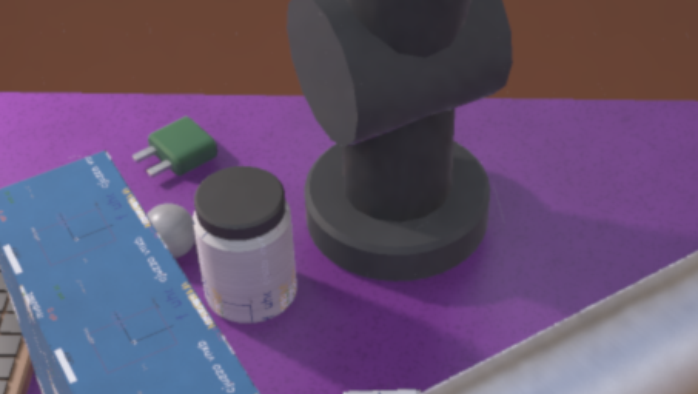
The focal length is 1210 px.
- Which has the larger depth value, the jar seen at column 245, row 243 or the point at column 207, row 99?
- The point at column 207, row 99.
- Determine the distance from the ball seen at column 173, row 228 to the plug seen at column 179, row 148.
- 0.10 m.
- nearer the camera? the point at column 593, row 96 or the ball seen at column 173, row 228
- The ball seen at column 173, row 228.
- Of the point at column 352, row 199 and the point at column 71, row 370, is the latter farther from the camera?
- No.
